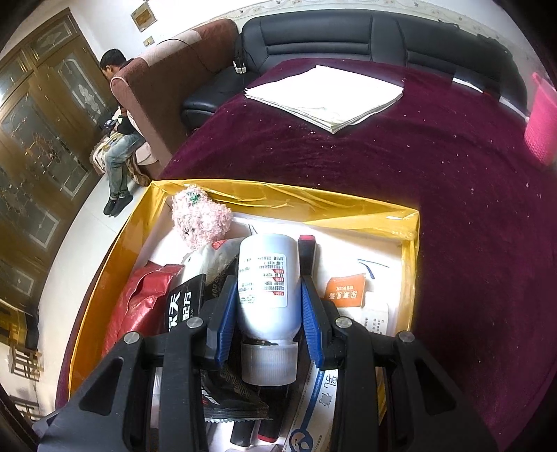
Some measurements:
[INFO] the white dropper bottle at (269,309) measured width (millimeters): 30
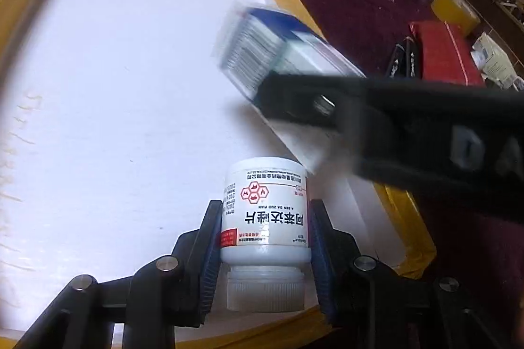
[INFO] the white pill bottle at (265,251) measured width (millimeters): 30
